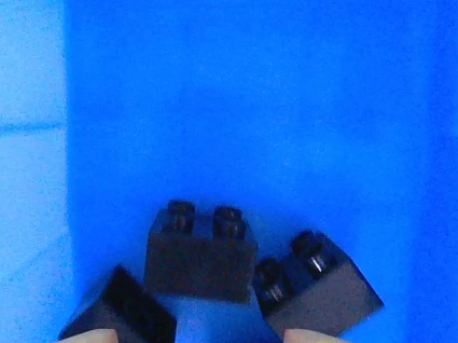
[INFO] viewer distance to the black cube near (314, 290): 5.0 inches
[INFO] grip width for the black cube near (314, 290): 1.2 inches
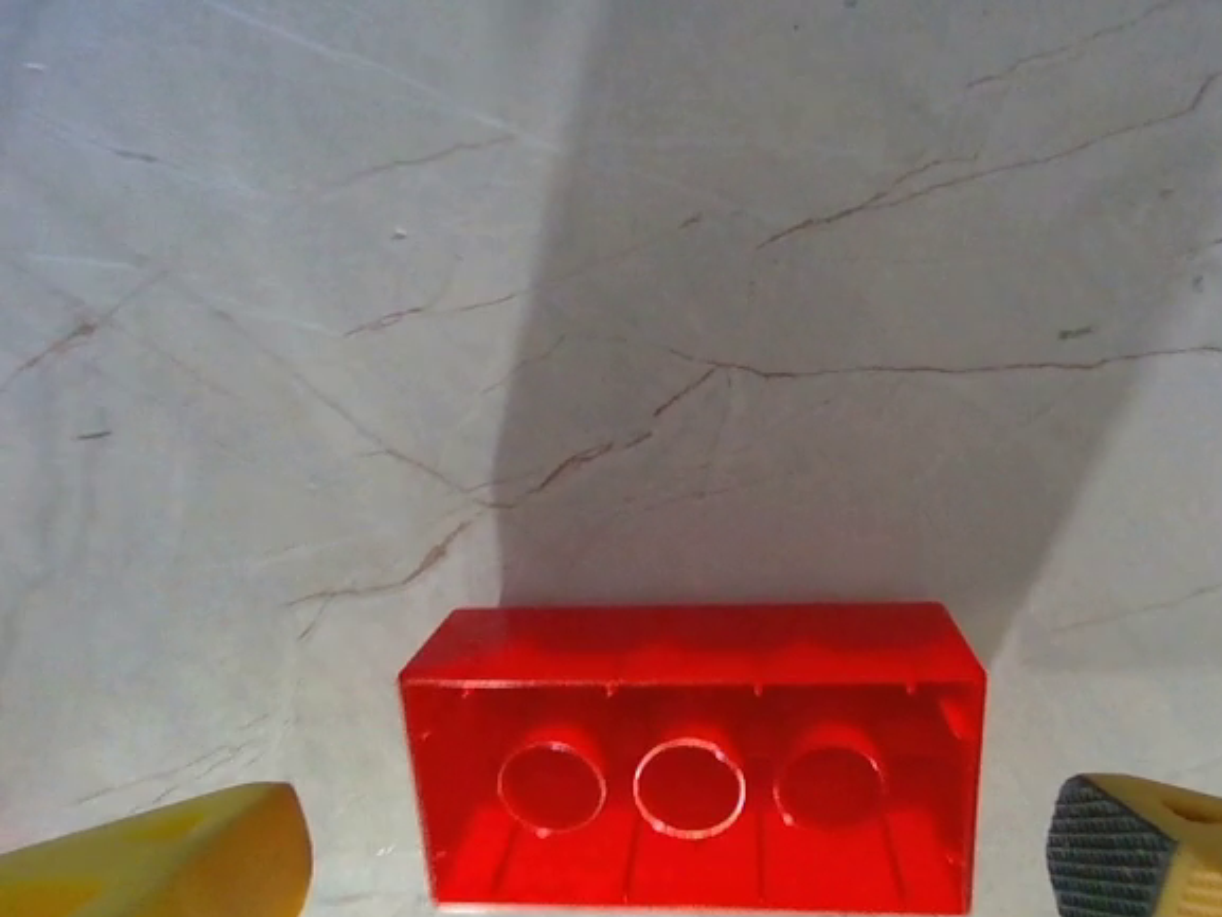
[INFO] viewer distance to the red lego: 3.8 inches
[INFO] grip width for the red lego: 1.4 inches
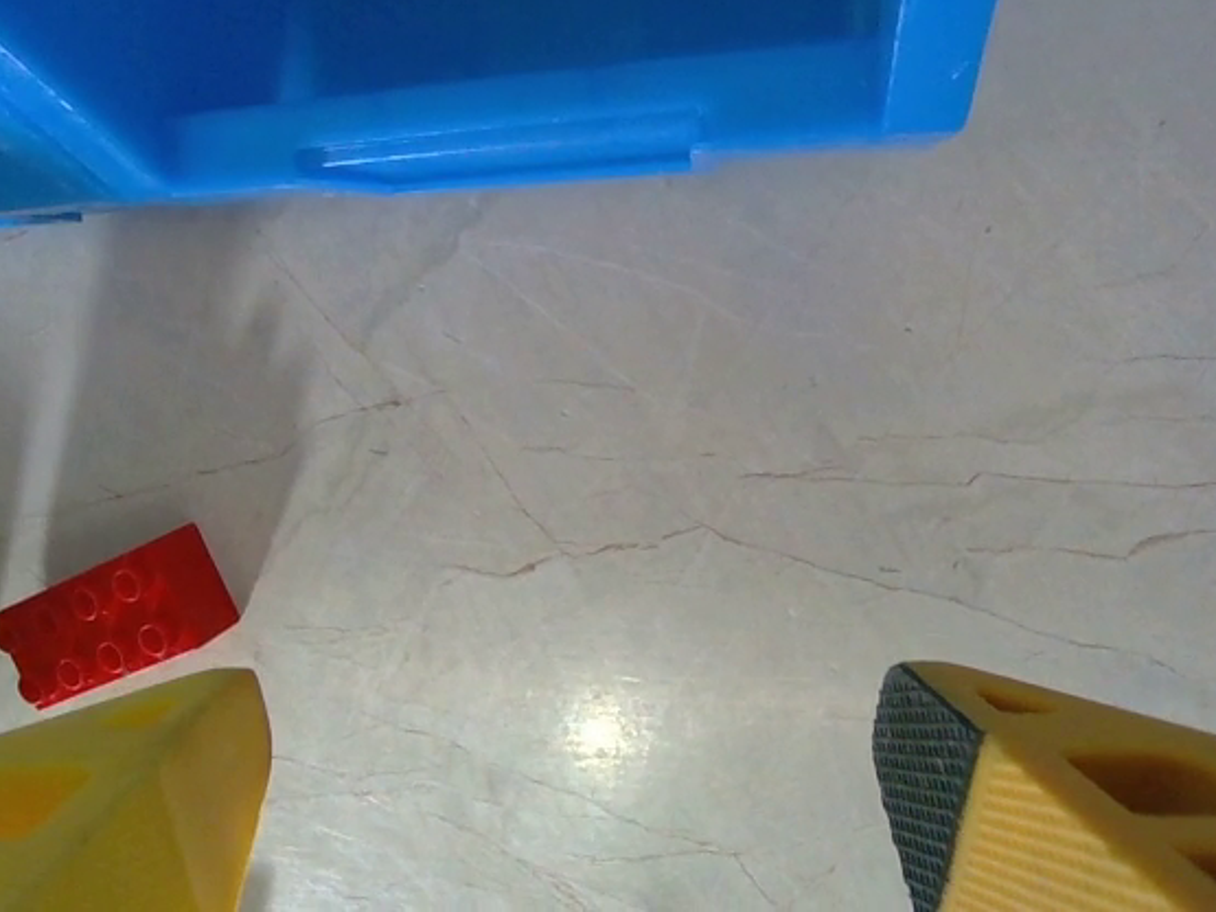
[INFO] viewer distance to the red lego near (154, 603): 9.0 inches
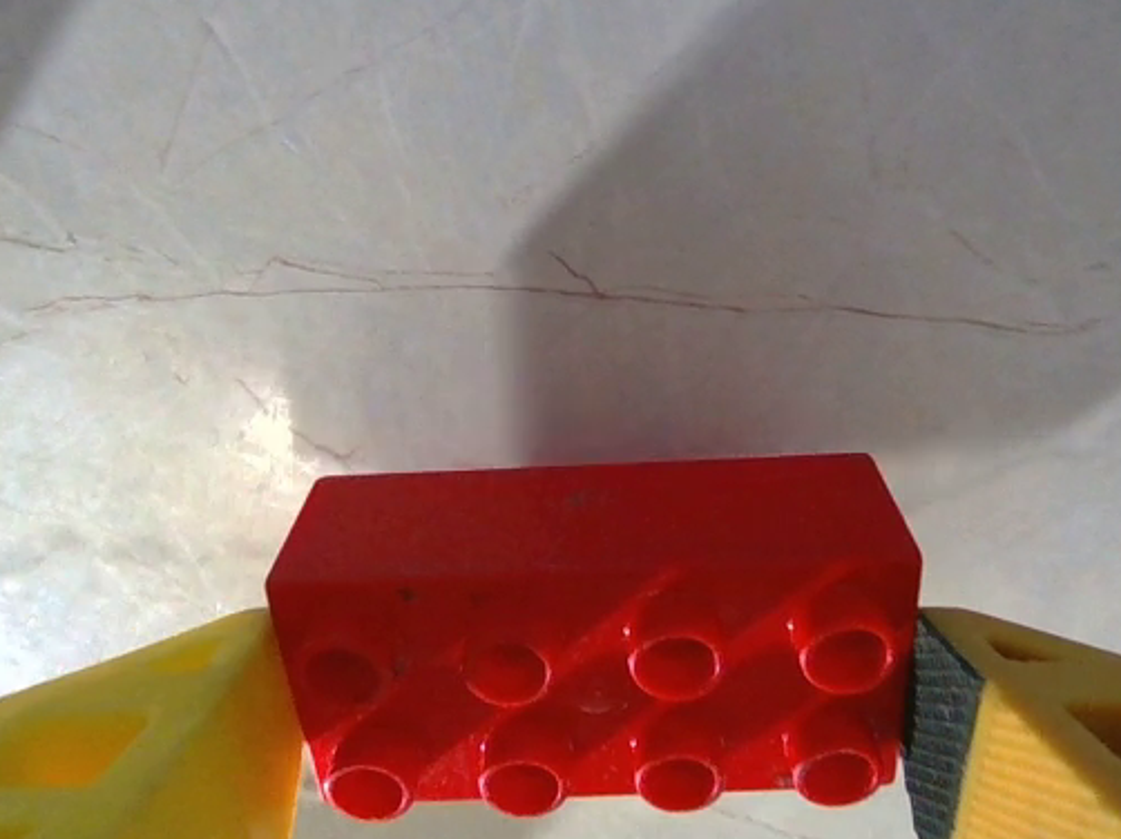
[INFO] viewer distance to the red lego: 3.3 inches
